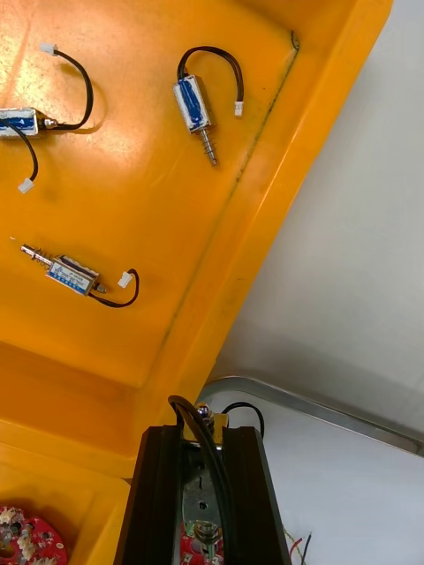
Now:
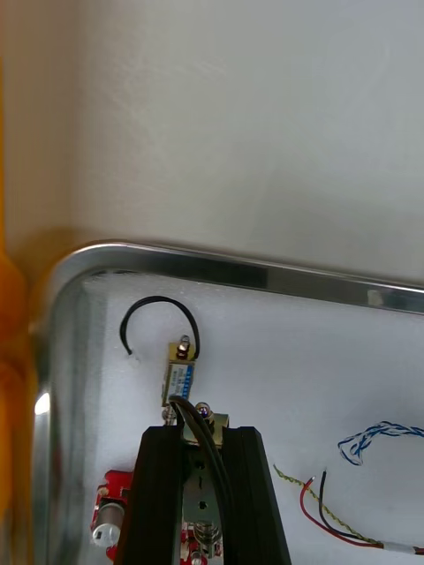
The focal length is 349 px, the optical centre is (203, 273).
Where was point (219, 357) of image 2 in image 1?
[266, 444]
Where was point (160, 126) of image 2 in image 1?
[276, 309]
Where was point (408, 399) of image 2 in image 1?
[373, 494]
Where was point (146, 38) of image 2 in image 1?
[284, 266]
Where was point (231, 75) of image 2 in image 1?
[322, 293]
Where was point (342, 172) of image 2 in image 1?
[365, 353]
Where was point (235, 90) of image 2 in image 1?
[321, 300]
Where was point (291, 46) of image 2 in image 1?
[355, 286]
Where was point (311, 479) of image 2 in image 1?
[300, 539]
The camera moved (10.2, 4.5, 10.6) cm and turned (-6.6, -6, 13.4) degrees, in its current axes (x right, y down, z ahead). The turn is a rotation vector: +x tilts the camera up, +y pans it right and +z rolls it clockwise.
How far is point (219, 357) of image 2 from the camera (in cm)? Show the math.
Same point in image 1: (266, 444)
Lens distortion: small
Corrected for the turn = (266, 444) rotated by (6.6, 6, -13.4) degrees = (334, 378)
Parallax in x = 334 - 219 = 115 px
Pixels from centre = 334 - 203 = 131 px
Depth = (focal length * move right - pixels from centre * move ahead) / parallax = (349 * 10.2 - 131 * 10.6) / 115 = (3559.8 - 1388.6) / 115 = 2171.2 / 115 = 18.9 cm
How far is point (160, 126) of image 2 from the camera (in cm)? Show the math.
Same point in image 1: (276, 309)
Lens distortion: small
Corrected for the turn = (276, 309) rotated by (6.6, 6, -13.4) degrees = (316, 247)
Parallax in x = 316 - 160 = 156 px
Pixels from centre = 316 - 203 = 113 px
Depth = (focal length * move right - pixels from centre * move ahead) / parallax = (349 * 10.2 - 113 * 10.6) / 156 = (3559.8 - 1197.8) / 156 = 2362 / 156 = 15.1 cm
